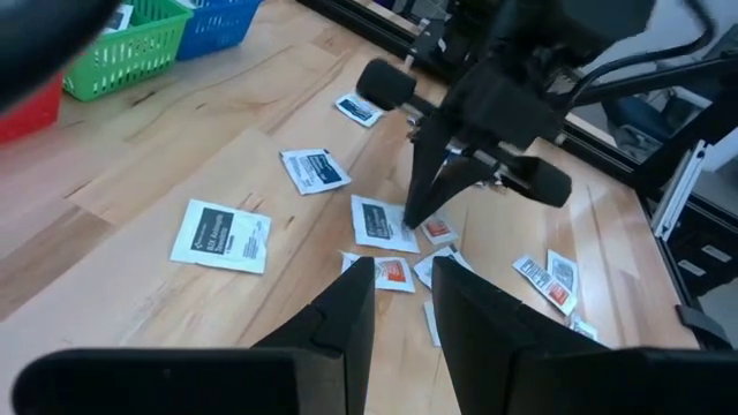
<question>Depth to the white packet located at (224, 232), please. I need it in centimeters.</question>
<answer>Around 25.4 cm.</answer>
<question>The white packet located at (224, 232) width (centimeters)?</question>
<answer>It's about 5.5 cm across.</answer>
<question>Between the white packet located at (224, 232) and the green bin located at (132, 53), what's the distance (centimeters)?</question>
<answer>~16.1 cm</answer>
